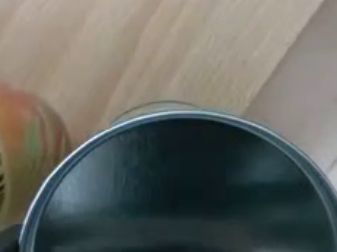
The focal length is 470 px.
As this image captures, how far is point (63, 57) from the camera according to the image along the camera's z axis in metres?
0.225

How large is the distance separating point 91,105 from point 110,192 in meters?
0.135

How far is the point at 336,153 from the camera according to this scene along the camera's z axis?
255 mm

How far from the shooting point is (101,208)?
0.093m

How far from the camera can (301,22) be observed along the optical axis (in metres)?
0.217

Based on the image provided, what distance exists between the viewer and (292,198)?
93 millimetres

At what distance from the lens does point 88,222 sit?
0.093 m

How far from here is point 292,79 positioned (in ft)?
0.847

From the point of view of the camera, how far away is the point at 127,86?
0.223 m

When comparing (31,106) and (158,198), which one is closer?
(158,198)

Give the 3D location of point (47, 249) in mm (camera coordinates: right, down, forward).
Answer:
(-24, 25, 92)

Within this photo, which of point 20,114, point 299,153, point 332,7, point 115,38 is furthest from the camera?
point 332,7

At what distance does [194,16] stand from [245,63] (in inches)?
1.24

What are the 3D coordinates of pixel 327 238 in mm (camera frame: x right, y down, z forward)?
(31, 22, 93)

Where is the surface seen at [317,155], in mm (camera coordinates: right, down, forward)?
(78, 16, 256)

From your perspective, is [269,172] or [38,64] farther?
[38,64]

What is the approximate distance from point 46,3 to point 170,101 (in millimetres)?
76

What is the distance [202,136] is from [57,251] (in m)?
0.037

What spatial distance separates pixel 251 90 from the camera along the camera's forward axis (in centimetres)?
21.8

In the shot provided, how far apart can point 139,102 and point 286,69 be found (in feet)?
0.285

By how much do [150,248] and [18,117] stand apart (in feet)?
0.319

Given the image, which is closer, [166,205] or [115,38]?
[166,205]

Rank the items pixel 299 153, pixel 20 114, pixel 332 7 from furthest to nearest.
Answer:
1. pixel 332 7
2. pixel 20 114
3. pixel 299 153
